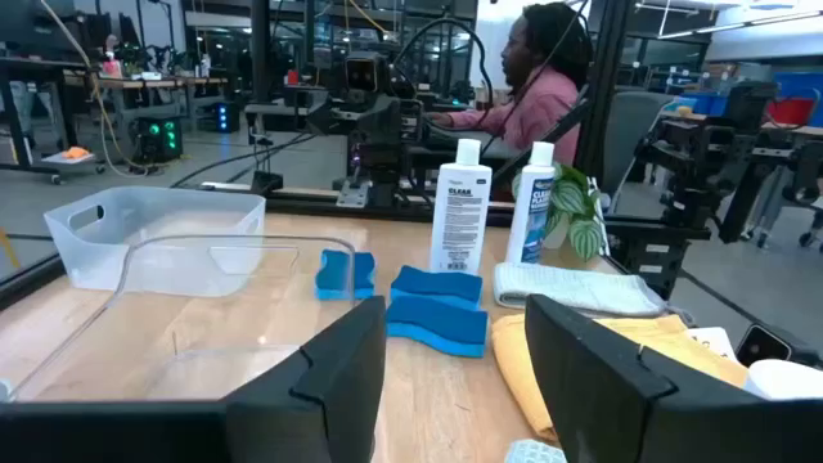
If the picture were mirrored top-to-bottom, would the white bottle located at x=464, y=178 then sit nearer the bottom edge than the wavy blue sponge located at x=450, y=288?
yes

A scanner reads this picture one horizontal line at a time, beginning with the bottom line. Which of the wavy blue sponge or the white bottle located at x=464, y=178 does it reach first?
the wavy blue sponge

